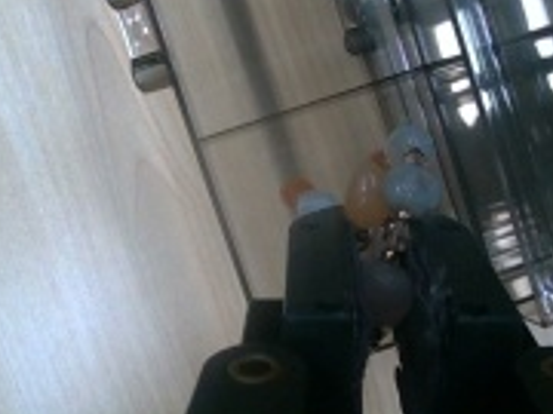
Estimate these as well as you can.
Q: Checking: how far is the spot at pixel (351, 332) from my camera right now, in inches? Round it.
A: Around 3 inches
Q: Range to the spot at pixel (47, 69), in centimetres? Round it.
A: Around 27 centimetres
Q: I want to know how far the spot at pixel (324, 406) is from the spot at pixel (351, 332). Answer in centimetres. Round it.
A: Around 1 centimetre
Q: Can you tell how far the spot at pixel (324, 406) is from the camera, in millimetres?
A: Around 80 millimetres
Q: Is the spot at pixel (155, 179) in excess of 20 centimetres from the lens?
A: Yes
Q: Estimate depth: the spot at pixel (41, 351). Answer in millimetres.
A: Around 275 millimetres
